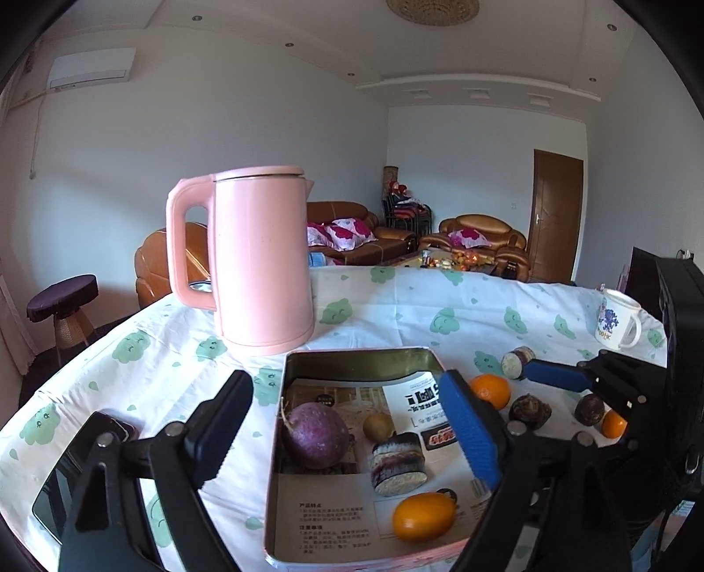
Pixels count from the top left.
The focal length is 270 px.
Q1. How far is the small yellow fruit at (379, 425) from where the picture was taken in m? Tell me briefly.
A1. 0.20 meters, roughly.

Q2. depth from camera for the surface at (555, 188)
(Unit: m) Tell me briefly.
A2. 2.91 meters, roughly.

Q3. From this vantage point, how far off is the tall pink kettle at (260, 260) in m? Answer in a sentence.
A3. Its depth is about 0.29 meters.

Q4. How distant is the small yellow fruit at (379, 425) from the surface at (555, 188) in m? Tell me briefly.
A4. Straight line: 4.60 meters.

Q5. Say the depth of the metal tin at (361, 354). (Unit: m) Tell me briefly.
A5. Close to 0.27 meters.

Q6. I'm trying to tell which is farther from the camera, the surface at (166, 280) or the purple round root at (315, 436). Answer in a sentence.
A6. The surface at (166, 280) is further.

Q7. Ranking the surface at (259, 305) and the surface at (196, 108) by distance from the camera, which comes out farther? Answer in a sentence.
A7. The surface at (196, 108) is the more distant one.

